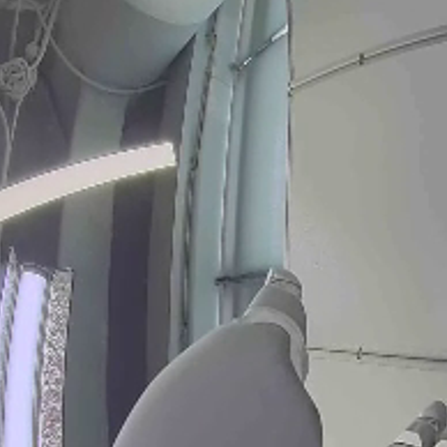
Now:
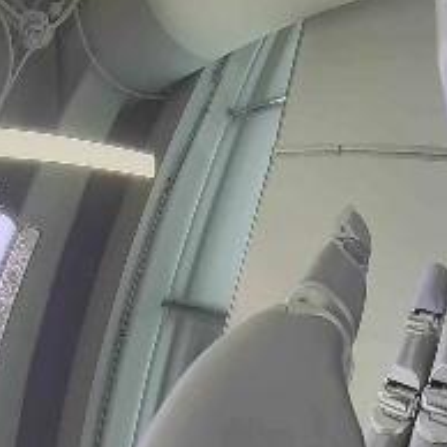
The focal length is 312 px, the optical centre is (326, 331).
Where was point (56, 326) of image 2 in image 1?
[118, 342]
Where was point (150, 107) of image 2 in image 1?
[154, 96]
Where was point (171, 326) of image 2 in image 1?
[229, 301]
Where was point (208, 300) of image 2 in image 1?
[259, 263]
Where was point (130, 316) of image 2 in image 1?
[187, 306]
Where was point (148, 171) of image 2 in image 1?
[169, 160]
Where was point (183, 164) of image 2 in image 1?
[201, 139]
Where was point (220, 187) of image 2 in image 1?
[245, 146]
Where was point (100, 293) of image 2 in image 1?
[153, 295]
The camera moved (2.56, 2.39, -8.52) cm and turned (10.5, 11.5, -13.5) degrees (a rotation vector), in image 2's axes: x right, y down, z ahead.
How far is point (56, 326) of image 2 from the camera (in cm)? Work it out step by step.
Same point in image 1: (118, 342)
Lens distortion: too large to triangulate
Depth by eye ≈ 149.6 cm
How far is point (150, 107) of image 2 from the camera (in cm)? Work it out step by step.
Same point in image 1: (154, 96)
Lens distortion: too large to triangulate
Depth by eye ≈ 175.1 cm
